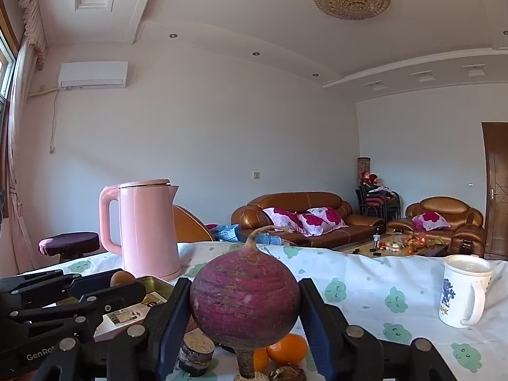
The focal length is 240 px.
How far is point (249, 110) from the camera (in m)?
3.077
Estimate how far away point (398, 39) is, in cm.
201.5
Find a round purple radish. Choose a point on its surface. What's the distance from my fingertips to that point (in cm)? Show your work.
Where the fingertips would meet: pixel (245, 287), depth ≈ 12.9 cm
Round purple radish: pixel (245, 304), depth ≈ 8.9 cm
Forward = object depth - fingertip depth = 8.9 - 12.9 = -4.0 cm
Right of the fingertips ≈ 0.0 cm
Down from the fingertips ≈ -0.5 cm
Distance = sqrt(forward^2 + right^2 + down^2) = sqrt((-4.0)^2 + 0.0^2 + (-0.5)^2) = 4.0 cm
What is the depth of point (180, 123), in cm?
262.1
